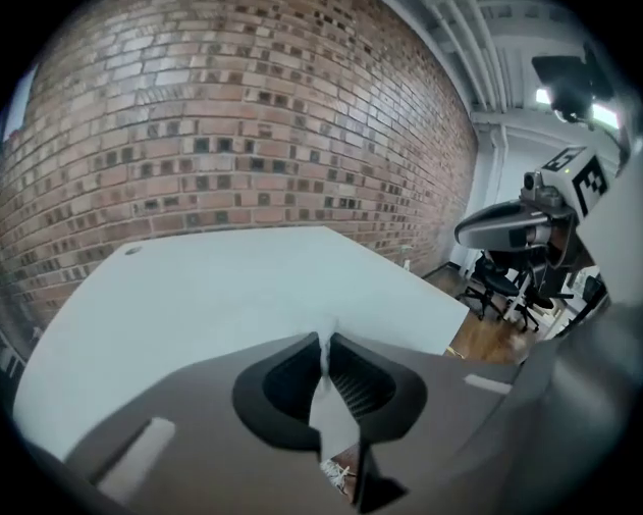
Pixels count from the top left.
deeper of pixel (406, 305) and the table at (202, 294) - Pixel (406, 305).
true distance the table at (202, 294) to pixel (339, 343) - 0.241 m.
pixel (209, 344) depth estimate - 0.144 m.
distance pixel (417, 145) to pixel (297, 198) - 0.944 m.
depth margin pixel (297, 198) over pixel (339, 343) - 0.498 m.
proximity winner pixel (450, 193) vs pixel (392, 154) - Pixel (392, 154).
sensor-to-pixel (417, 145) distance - 0.808 m.
